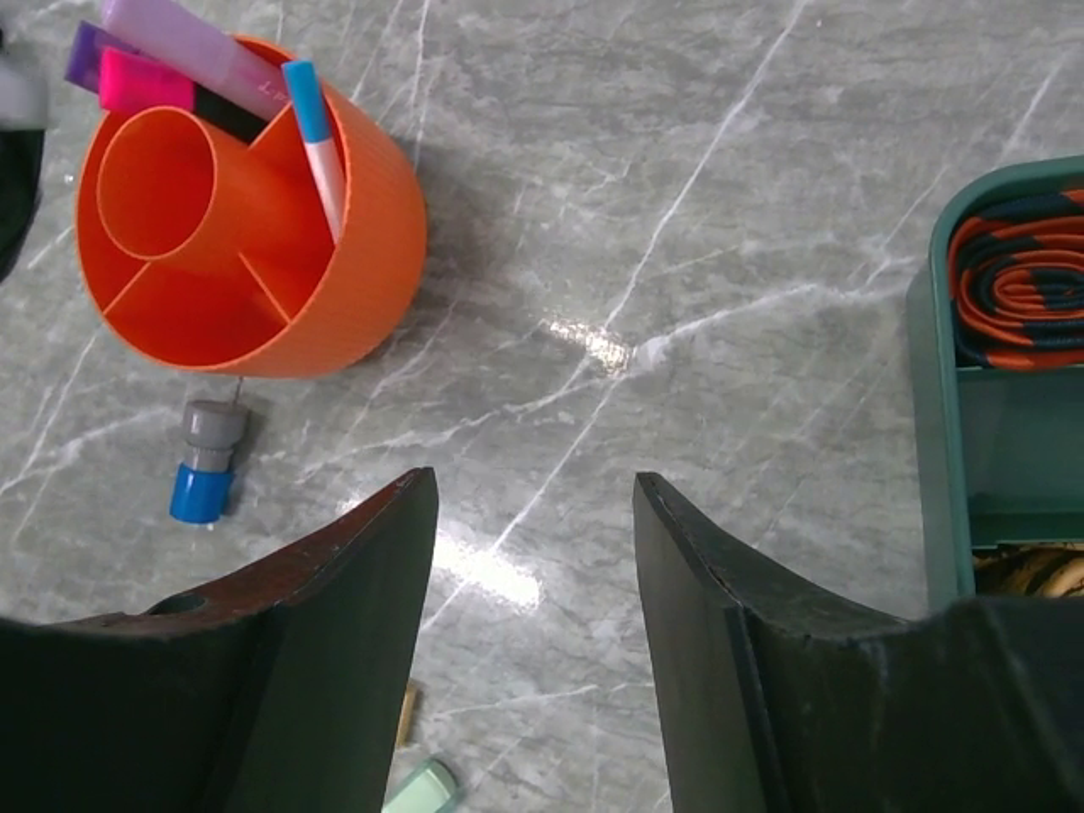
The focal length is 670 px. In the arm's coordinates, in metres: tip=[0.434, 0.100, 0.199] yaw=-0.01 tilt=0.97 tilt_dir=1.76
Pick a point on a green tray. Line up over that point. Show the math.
Green tray: at (935, 409)
Spot straight below the gripper: (656, 465)
Offset right in the image ≈ 0.109 m
Offset up in the image ≈ 0.022 m
Image right, in the arm's axes = (cos(yaw), sin(yaw)) = (cos(-0.01), sin(-0.01)) = (1.000, -0.010)
Image up, in the arm's axes = (-sin(yaw), cos(yaw)) = (0.010, 1.000)
Move = offset right * image right + offset up * image up = 0.109 * (1.000, -0.010) + 0.022 * (0.010, 1.000) = (0.109, 0.021) m
Goal = tip + move = (0.434, 0.100) + (0.109, 0.021) = (0.543, 0.121) m
Length of the move = sqrt(0.109^2 + 0.021^2) = 0.111 m
Lined up before moving (within 0.02 m)? 0.111 >= 0.02, so no
